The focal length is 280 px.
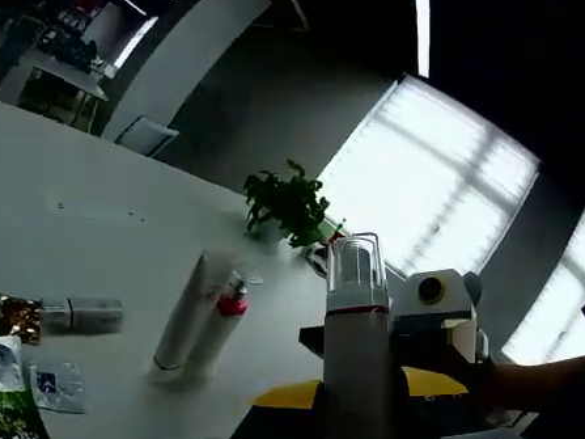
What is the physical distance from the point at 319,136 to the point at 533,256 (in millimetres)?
2465

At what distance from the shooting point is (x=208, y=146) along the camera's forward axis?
3315 mm

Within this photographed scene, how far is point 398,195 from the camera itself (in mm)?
2502

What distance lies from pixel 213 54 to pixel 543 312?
439.2 cm

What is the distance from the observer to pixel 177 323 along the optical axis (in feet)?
0.804

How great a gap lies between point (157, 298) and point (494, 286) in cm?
258.8

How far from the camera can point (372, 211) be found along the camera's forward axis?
258.3cm

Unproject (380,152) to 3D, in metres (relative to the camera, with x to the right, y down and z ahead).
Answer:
(0.855, -0.683, 2.626)

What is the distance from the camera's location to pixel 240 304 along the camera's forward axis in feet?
0.993

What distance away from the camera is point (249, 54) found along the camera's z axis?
3391 millimetres

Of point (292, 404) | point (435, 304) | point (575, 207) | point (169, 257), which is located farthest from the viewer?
point (575, 207)

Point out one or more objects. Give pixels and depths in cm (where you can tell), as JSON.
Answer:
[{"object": "potted plant", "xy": [288, 205], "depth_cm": 107.7}, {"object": "tall clear-capped spray bottle", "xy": [356, 364]}, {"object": "white tube", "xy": [189, 311], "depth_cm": 24.4}, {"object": "small clear packet", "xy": [56, 385]}, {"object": "red-collared pump bottle", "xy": [221, 321], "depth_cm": 28.9}]

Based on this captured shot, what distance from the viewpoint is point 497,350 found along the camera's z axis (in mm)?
1826

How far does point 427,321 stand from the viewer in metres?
0.221

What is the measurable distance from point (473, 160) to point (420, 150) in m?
0.546

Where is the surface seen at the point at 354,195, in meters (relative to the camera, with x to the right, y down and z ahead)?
(0.597, -0.235, 2.668)

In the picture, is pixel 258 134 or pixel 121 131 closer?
pixel 121 131

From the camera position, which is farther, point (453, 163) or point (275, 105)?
point (275, 105)
